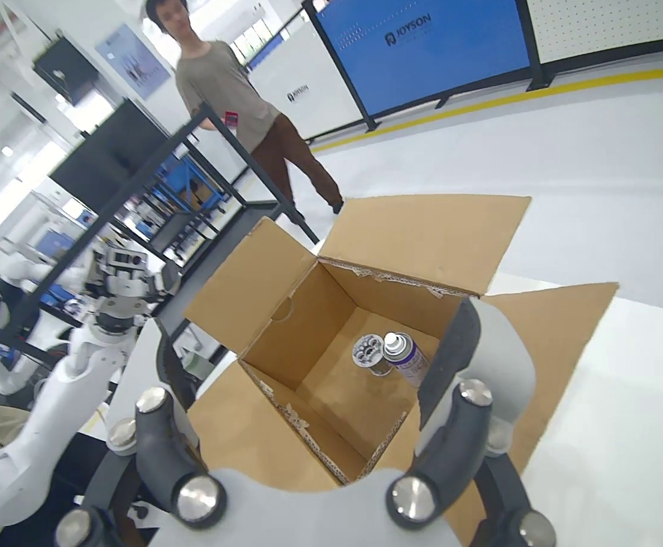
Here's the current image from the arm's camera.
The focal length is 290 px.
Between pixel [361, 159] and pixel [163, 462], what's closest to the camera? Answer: Pixel [163, 462].
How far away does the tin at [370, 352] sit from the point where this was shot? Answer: 453 mm.
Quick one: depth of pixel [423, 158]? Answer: 2079 mm.
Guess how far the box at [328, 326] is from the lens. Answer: 573 mm.
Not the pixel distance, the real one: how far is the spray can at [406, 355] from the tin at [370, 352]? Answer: 95 mm.
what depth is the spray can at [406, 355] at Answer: 367 mm.
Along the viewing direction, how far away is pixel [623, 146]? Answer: 1223 mm.
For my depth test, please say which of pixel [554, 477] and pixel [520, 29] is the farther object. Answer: Pixel [520, 29].
